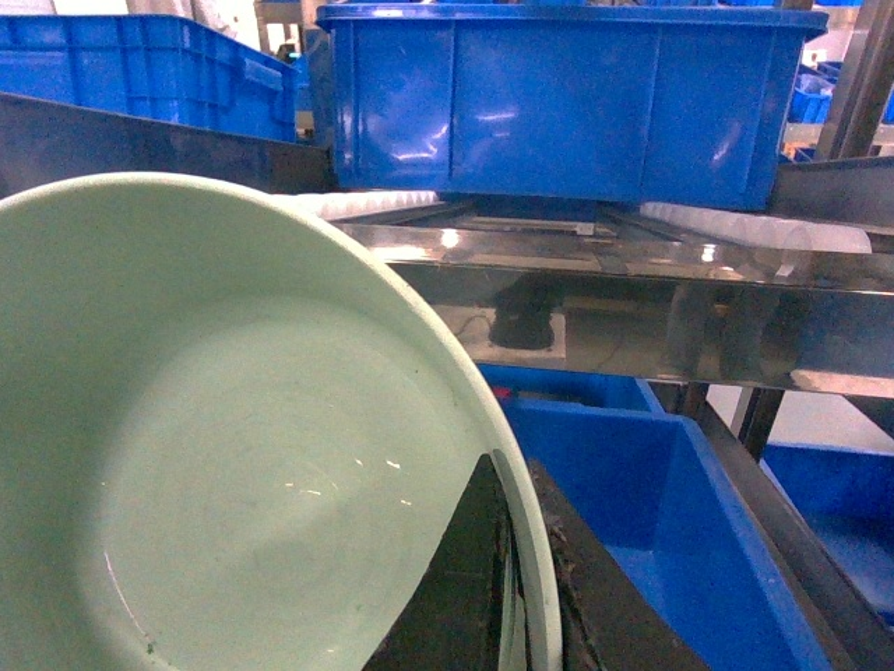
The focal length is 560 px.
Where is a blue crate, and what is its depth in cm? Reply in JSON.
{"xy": [454, 104], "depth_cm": 58.3}
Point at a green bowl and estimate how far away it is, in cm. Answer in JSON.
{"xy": [246, 427], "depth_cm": 11.5}
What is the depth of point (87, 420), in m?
0.113
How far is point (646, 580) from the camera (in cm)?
62.3
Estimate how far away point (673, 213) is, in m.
0.496
